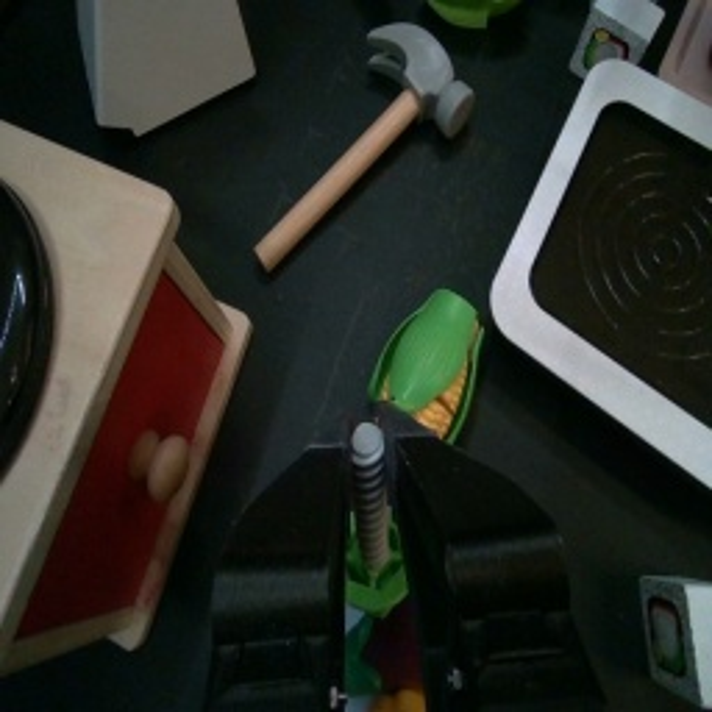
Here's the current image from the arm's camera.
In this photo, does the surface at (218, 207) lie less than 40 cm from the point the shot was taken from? Yep.
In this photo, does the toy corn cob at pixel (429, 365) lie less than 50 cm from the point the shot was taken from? Yep.
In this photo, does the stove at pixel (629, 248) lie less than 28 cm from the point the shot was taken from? Yep.
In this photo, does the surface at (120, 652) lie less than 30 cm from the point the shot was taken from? Yep.
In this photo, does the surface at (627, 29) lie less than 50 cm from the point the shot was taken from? Yep.
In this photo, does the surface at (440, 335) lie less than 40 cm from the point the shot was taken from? Yep.
